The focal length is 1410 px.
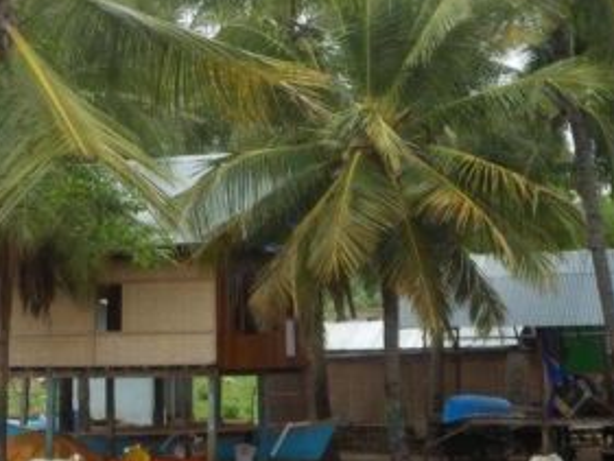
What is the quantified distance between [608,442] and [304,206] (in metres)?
8.59

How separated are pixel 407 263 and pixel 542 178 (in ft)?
29.2

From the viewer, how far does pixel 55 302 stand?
24022 millimetres

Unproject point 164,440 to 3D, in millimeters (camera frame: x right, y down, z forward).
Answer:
(-2618, 3848, 26124)

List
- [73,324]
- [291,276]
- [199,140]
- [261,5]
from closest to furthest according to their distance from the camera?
[261,5], [291,276], [73,324], [199,140]

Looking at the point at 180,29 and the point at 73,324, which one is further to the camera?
the point at 73,324

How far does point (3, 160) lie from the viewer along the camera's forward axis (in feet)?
34.5

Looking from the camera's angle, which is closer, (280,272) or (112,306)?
(280,272)

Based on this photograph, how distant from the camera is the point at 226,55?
11.3m

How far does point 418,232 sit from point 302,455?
6712 mm

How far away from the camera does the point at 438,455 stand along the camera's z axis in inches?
1124

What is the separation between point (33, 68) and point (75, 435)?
16875 mm

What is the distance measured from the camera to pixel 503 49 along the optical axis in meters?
21.8

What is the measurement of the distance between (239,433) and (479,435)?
4.60 meters

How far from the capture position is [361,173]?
19.8 m

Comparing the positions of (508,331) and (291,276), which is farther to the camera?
(508,331)

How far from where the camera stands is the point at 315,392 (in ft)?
96.3

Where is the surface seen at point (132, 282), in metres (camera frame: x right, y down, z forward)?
(-2.93, 0.89, 23.60)

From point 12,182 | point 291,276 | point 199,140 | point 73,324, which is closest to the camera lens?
point 12,182

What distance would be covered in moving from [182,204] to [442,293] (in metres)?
4.08

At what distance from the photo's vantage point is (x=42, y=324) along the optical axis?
24.2m

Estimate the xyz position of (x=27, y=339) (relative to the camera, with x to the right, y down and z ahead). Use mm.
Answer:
(-4831, 1902, 24238)

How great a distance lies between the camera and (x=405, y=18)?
66.5 feet
